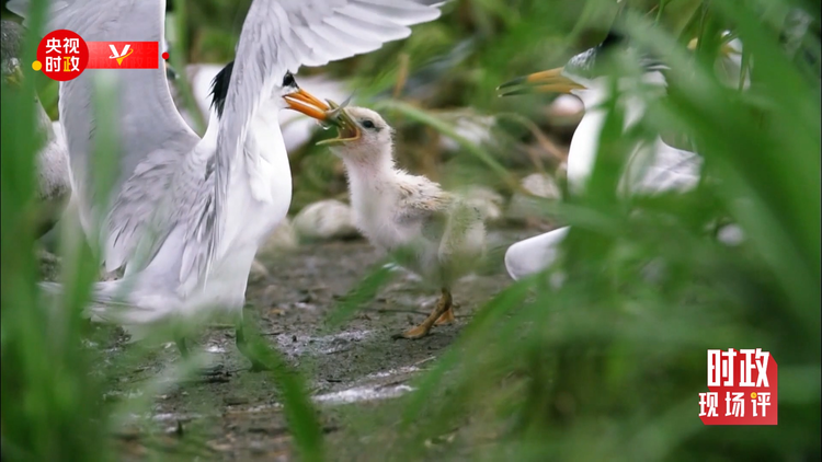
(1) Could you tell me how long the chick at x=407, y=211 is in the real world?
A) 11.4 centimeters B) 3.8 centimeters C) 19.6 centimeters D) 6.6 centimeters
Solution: C)
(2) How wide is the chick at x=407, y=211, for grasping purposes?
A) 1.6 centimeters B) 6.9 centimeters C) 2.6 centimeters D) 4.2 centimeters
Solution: B)
